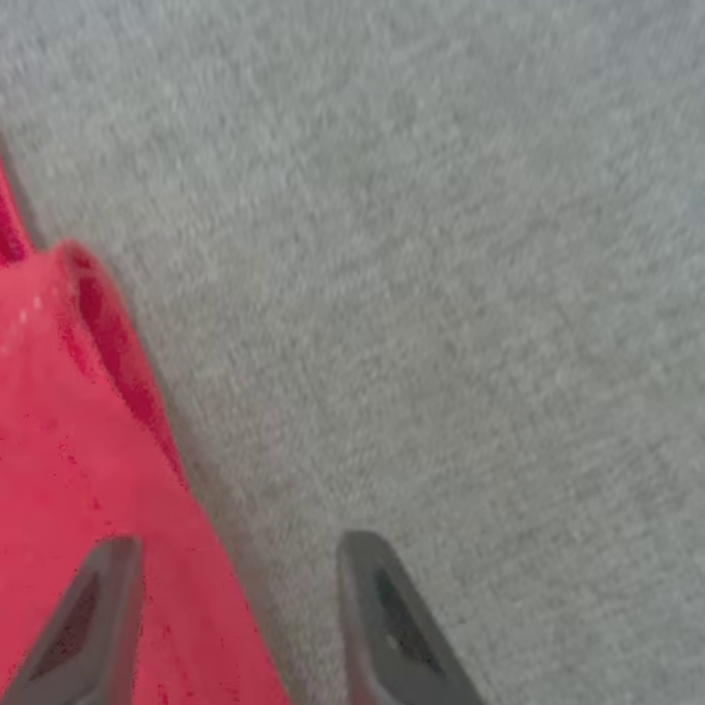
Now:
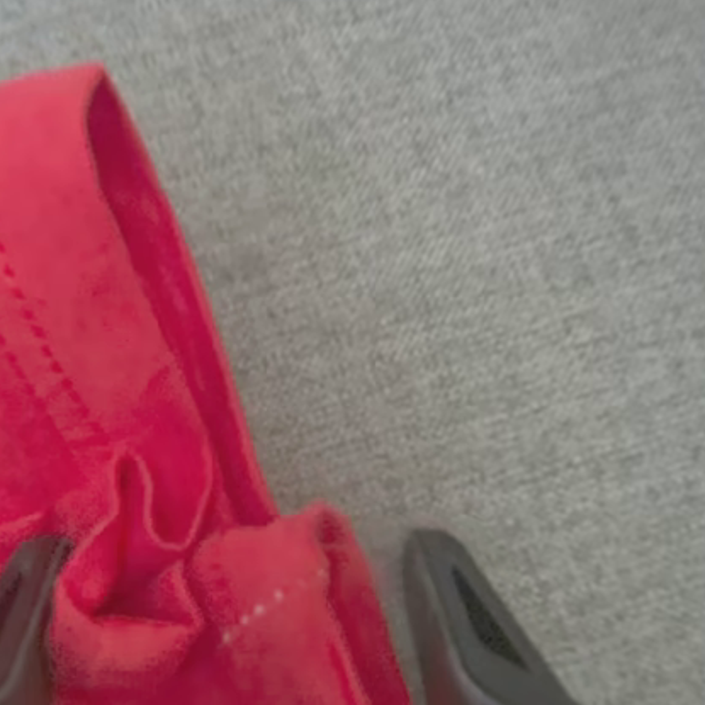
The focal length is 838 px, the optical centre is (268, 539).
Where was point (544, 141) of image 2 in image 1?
out of view
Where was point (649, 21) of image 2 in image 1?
out of view
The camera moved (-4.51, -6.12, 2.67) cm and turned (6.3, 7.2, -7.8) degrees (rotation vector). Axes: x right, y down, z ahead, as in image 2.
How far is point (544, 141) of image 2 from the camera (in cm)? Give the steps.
Match in image 1: out of view, so can't triangulate
Depth ≈ 10.9 cm
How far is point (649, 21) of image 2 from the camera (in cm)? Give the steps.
Match in image 1: out of view, so can't triangulate
Depth ≈ 11.2 cm
